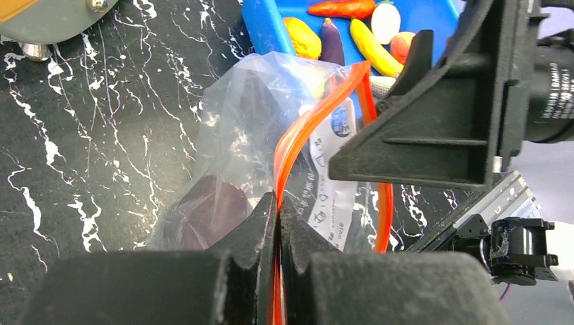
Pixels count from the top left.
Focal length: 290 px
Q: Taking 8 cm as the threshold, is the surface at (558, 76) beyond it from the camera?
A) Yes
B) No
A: A
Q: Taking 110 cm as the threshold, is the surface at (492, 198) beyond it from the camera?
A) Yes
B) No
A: B
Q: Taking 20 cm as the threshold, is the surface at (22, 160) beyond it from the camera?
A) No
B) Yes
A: B
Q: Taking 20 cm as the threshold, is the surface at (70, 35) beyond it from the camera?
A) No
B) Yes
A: B
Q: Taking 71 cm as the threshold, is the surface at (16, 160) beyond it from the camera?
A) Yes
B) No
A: B
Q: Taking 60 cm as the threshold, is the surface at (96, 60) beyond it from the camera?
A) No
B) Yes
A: A
